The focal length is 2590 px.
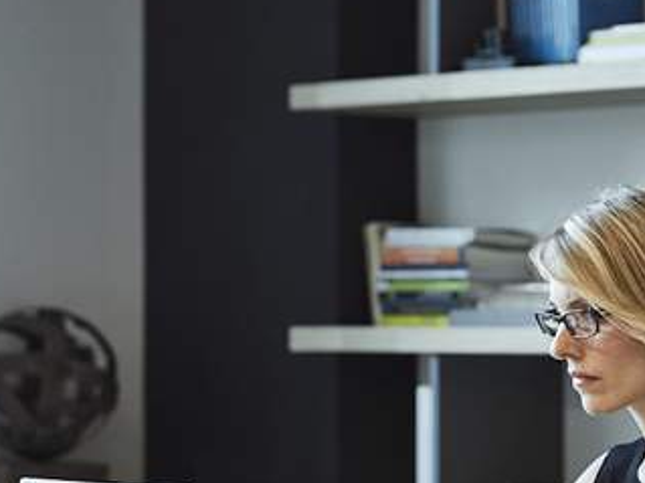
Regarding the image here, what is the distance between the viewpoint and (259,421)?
492 centimetres

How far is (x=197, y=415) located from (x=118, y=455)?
229 mm

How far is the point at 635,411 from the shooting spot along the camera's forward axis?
9.46 ft

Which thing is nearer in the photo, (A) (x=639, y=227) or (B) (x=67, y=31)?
(A) (x=639, y=227)

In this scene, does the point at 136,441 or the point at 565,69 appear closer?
the point at 565,69

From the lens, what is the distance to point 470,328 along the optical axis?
4.41m

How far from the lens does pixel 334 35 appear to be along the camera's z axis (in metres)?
4.80

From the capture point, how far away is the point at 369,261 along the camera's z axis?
15.7 feet

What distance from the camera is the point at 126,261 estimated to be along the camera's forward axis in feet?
17.2

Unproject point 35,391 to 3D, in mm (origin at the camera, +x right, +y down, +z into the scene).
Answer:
(-540, 282, 4916)

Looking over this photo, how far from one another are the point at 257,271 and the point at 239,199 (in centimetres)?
15

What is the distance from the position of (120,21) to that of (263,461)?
97cm

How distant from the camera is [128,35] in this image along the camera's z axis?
5247 millimetres

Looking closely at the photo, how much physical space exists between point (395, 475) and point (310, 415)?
0.66 feet

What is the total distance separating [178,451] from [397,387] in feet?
1.57

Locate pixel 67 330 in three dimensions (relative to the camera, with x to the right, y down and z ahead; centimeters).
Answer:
(-49, 17, 505)

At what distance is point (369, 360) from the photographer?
190 inches

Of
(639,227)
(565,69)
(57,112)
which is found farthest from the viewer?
(57,112)

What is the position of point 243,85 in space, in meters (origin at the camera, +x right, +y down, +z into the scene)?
(-0.15, -0.30, 4.97)

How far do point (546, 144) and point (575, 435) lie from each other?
54 centimetres

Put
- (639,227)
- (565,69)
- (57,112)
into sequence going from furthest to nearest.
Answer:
1. (57,112)
2. (565,69)
3. (639,227)

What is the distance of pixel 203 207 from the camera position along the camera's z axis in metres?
5.07

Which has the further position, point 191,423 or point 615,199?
point 191,423
